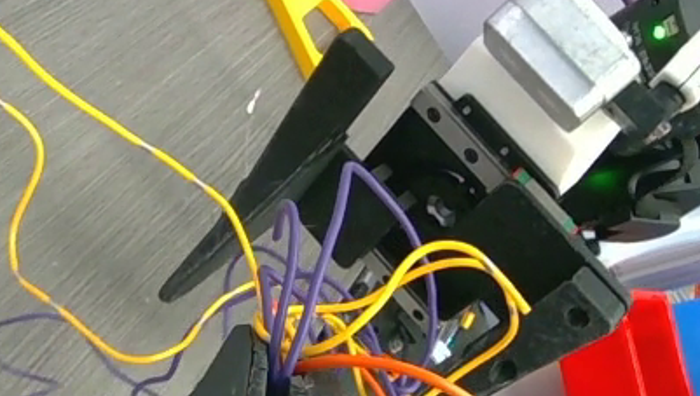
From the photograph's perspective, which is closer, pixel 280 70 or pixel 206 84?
pixel 206 84

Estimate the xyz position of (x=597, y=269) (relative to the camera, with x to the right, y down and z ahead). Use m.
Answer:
(0.082, 0.024, 0.255)

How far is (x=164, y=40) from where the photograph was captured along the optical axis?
1.701ft

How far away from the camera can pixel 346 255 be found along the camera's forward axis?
32.1 cm

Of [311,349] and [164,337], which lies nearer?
[311,349]

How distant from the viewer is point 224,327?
471 mm

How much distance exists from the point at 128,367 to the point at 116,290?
0.148 feet

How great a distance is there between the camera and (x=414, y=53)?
0.75 meters

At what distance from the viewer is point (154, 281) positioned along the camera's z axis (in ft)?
1.46

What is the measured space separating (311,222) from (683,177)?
17.5 cm

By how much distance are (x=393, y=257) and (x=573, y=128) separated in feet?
0.36

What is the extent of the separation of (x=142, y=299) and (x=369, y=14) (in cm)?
38.9

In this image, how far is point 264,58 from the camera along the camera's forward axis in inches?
23.18

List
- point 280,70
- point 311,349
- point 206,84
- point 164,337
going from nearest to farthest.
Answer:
1. point 311,349
2. point 164,337
3. point 206,84
4. point 280,70

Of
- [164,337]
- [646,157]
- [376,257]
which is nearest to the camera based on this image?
[376,257]

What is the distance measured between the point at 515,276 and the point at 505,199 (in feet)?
0.10

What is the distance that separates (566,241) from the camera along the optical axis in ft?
0.84

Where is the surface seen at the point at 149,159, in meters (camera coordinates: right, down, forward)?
(-0.128, -0.024, 0.475)

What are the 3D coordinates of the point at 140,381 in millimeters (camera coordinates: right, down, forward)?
(-120, 105, 416)

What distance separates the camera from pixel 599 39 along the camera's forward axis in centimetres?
22.2

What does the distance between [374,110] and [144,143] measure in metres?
0.26

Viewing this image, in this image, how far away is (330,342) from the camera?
13.4 cm

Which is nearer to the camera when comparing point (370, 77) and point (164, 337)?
point (370, 77)
